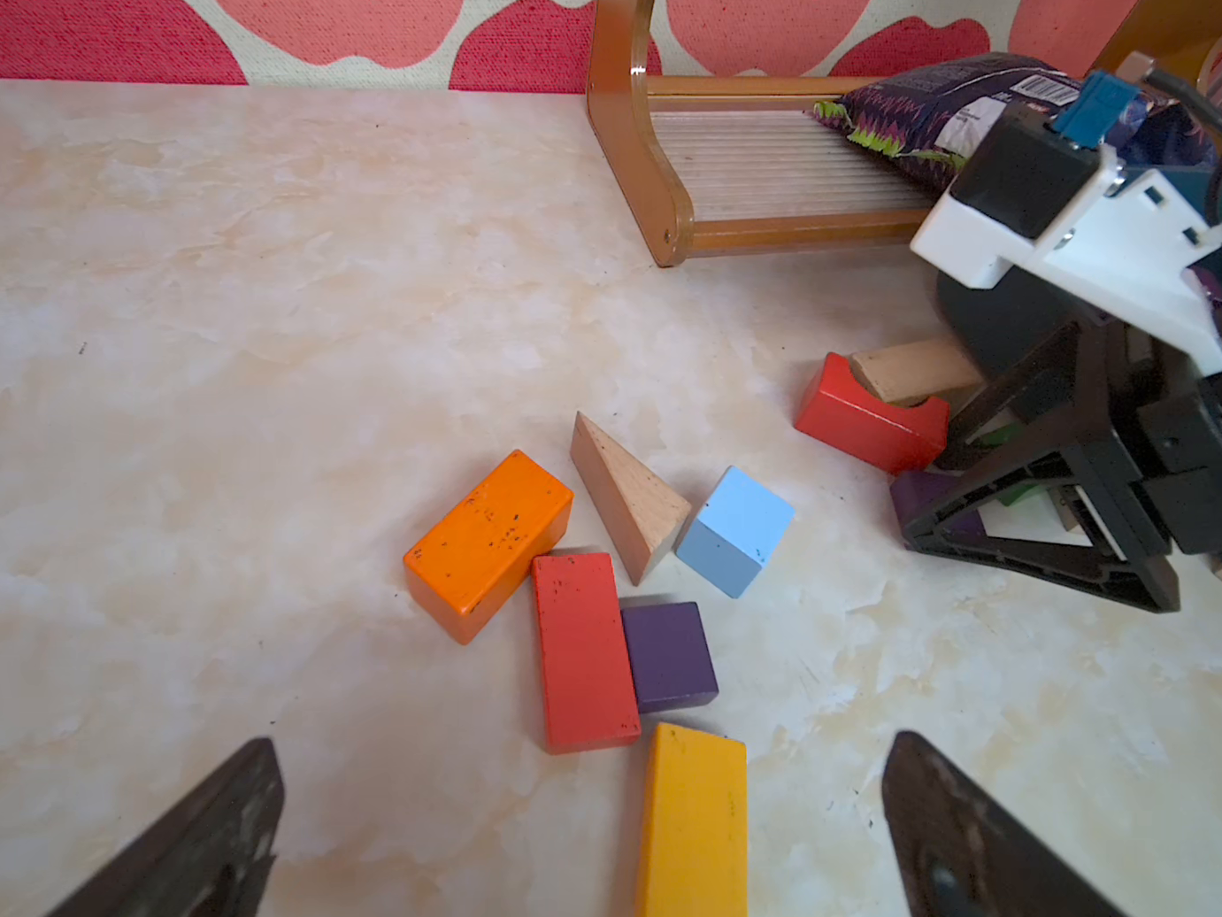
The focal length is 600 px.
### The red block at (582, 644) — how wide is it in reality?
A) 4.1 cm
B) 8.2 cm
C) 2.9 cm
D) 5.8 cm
C

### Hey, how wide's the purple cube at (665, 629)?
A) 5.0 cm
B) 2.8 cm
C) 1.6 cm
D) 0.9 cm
B

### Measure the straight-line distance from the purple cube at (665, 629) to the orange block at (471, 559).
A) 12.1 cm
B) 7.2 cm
B

